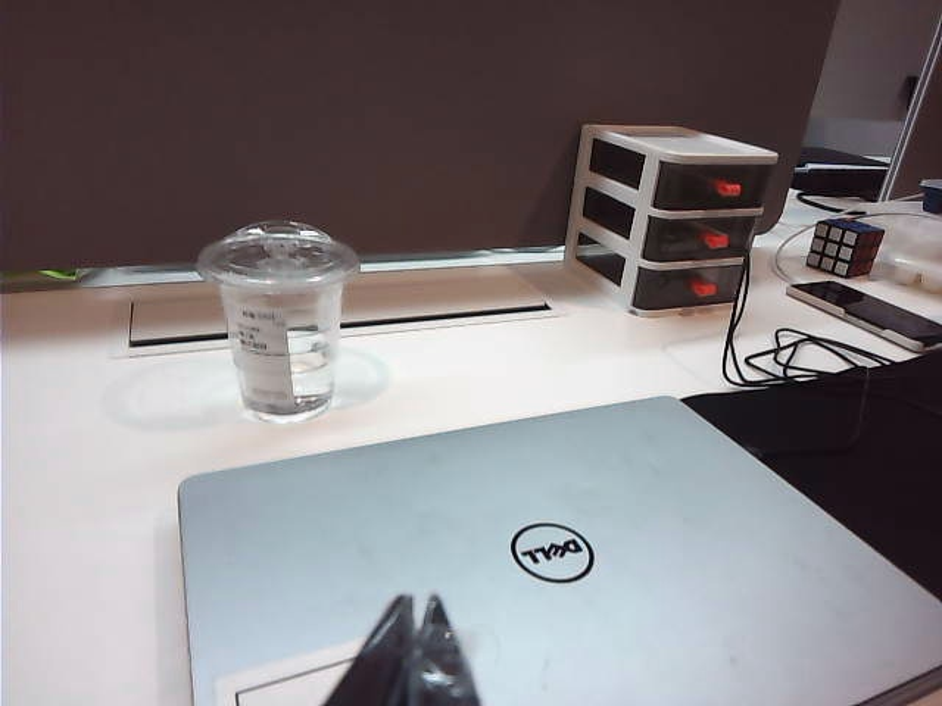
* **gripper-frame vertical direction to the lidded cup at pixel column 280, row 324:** down
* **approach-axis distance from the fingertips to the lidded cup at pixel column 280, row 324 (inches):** 11.6
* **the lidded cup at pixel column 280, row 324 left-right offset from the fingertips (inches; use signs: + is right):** -4.5
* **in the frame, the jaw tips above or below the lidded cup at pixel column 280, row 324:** below
